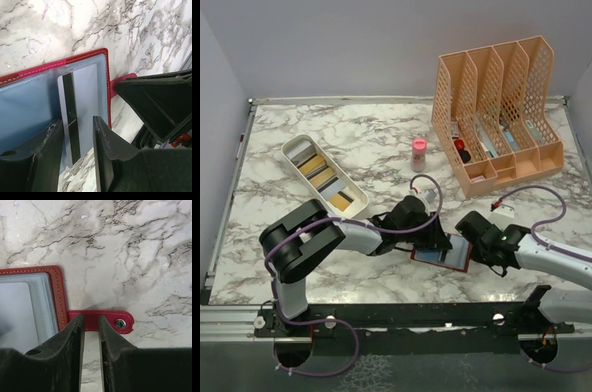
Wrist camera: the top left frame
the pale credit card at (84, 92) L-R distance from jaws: right: 0.4 cm
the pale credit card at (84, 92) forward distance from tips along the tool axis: 2.5 cm
